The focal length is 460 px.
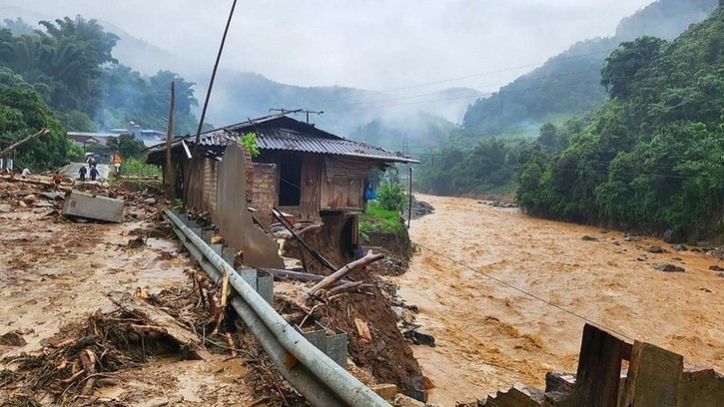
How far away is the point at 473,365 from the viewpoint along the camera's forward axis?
10383mm

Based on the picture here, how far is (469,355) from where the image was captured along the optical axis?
11.0 metres

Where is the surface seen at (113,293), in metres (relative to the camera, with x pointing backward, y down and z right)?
(-4.35, 0.86, -2.38)

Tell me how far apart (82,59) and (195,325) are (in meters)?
63.6

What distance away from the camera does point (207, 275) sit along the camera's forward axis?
188 inches

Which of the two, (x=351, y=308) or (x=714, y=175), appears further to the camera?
(x=714, y=175)

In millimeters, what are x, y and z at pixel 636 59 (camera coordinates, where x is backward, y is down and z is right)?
(-35812, -11356, 21611)

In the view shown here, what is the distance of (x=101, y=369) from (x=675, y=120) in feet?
110

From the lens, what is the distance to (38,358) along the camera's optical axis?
2742 mm

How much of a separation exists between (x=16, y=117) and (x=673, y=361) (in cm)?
3169

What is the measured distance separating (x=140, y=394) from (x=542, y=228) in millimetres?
33385

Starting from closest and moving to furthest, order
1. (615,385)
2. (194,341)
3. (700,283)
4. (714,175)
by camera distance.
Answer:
(615,385), (194,341), (700,283), (714,175)

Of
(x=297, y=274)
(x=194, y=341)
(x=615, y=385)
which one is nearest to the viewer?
(x=615, y=385)

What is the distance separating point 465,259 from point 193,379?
69.4ft

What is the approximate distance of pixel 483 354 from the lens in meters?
11.3

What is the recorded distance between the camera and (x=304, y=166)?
13789 millimetres

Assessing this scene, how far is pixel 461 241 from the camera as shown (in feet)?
90.4

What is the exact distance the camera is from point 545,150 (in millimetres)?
58062

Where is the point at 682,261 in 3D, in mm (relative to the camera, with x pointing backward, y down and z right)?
(-21250, 2728, 14968)

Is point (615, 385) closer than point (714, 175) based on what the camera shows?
Yes

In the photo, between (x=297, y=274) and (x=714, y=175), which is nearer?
(x=297, y=274)

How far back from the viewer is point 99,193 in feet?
51.3

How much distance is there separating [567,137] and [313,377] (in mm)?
61910
